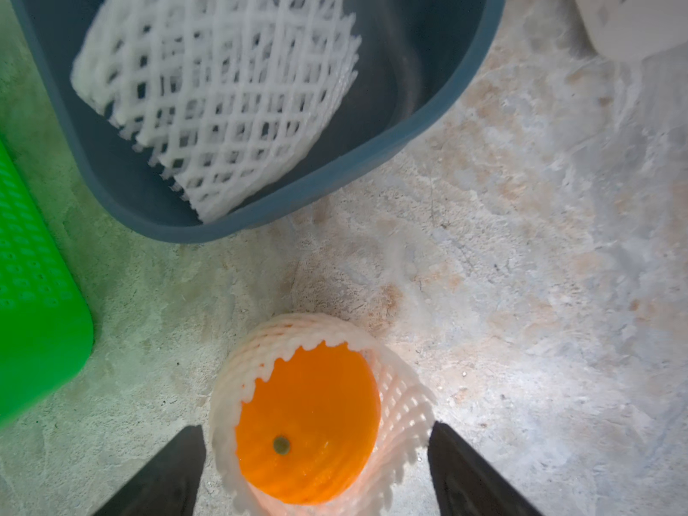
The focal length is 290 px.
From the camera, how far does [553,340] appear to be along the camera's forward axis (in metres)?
0.15

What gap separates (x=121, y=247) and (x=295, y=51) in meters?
0.15

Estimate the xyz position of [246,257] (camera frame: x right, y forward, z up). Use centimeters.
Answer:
(-5.8, 16.4, 0.0)

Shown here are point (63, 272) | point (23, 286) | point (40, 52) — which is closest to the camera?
point (40, 52)

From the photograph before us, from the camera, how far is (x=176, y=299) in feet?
0.55

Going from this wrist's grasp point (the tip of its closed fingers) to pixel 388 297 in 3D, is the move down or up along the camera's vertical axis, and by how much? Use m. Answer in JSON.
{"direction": "up", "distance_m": 0.033}

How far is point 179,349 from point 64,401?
0.10 m

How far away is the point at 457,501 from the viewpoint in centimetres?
7.7

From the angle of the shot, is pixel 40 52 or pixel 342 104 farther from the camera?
pixel 342 104

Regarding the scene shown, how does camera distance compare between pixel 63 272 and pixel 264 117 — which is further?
pixel 63 272

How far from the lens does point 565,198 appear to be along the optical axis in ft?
0.50

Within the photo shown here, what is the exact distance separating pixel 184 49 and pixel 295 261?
9.9 cm

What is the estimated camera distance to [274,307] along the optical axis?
0.539 feet

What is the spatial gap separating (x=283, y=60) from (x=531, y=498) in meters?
0.23

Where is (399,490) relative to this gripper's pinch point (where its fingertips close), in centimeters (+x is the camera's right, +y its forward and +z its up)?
(3.9, 7.0, -7.1)

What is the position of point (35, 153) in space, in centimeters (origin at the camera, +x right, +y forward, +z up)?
(-20.5, 17.6, 6.6)

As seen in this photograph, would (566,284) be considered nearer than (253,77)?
No

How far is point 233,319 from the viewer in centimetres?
16.6

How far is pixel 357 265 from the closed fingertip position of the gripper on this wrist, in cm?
8.4

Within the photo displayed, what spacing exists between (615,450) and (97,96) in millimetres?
277

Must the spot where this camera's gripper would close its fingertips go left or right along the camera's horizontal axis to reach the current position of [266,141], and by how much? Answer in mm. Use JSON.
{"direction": "left", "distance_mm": 24}

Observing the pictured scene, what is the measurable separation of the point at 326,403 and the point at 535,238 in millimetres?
127

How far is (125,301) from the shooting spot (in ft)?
0.56

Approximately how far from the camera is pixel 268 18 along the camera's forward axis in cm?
10.4

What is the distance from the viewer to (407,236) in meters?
0.16

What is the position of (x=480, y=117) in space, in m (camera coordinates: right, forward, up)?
(0.067, 0.152, 0.065)

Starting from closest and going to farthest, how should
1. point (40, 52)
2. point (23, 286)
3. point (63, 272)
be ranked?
point (40, 52) < point (23, 286) < point (63, 272)
